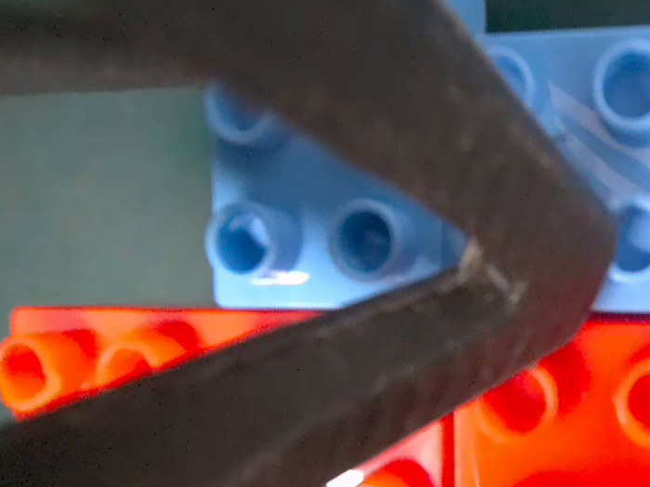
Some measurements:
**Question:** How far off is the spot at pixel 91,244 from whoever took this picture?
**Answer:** About 16.2 centimeters

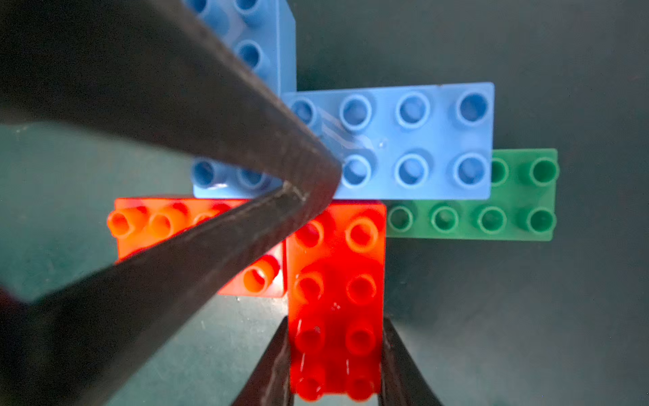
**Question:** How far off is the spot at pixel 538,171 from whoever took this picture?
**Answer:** About 8.0 centimeters

